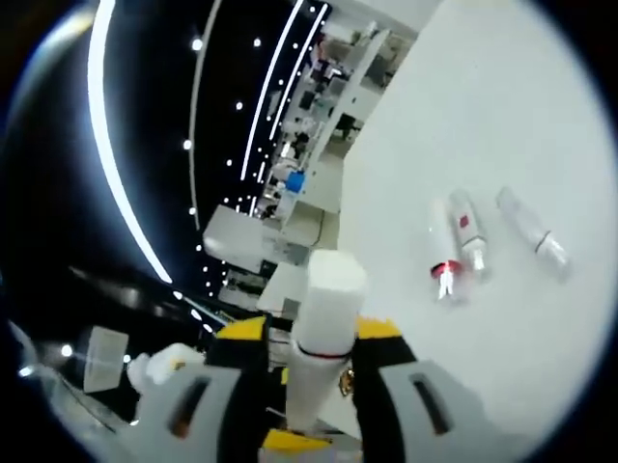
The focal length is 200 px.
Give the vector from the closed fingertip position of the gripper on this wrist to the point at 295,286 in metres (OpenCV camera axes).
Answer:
(-0.147, 0.530, 1.888)

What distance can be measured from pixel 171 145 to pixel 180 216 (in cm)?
152.8

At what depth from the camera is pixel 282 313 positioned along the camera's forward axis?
1.820 metres

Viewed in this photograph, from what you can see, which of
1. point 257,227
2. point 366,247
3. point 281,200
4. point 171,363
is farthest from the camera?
point 257,227

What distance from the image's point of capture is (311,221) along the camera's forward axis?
398.2 cm

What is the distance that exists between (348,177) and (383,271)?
60.1cm

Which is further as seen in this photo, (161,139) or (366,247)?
(161,139)

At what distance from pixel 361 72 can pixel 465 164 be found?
226.4 centimetres

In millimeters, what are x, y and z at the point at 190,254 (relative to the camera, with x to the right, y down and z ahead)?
(-2863, 585, 4267)

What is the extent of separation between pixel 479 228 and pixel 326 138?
2543 millimetres

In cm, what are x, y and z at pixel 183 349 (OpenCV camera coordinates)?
(-12.3, 11.8, 14.5)

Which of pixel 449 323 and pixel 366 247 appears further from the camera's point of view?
pixel 366 247

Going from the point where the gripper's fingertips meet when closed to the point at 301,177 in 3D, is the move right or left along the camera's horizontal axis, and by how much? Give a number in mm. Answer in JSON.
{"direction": "left", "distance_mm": 127}

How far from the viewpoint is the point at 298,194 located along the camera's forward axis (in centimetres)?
306.1

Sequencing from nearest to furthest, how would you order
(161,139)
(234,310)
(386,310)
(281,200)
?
1. (386,310)
2. (234,310)
3. (161,139)
4. (281,200)

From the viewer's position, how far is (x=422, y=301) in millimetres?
256

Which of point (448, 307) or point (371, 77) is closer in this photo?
point (448, 307)

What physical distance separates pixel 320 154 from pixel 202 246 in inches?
152.62

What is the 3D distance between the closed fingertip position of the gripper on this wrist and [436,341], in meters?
0.194

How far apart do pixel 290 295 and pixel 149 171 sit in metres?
2.583

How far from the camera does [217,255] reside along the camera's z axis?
4790mm

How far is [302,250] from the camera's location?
4297 millimetres

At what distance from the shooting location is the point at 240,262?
4855mm

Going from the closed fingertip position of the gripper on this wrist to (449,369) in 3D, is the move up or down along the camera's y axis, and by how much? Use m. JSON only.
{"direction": "down", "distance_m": 0.113}

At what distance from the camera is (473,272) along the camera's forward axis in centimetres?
18.3

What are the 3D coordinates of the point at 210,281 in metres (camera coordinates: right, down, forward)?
(-2.885, 1.492, 5.252)

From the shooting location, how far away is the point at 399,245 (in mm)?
370
